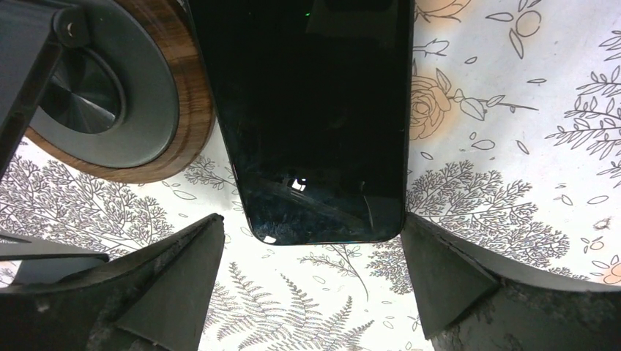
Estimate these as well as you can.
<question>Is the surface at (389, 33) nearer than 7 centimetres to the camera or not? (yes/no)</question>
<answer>No</answer>
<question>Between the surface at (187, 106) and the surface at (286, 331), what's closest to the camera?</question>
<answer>The surface at (187, 106)</answer>
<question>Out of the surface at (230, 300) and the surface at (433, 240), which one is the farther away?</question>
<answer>The surface at (230, 300)</answer>
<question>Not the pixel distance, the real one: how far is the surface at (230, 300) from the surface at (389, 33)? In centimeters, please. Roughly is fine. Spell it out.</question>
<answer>Eighteen centimetres</answer>
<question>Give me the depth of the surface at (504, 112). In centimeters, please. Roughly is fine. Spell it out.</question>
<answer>Twelve centimetres</answer>
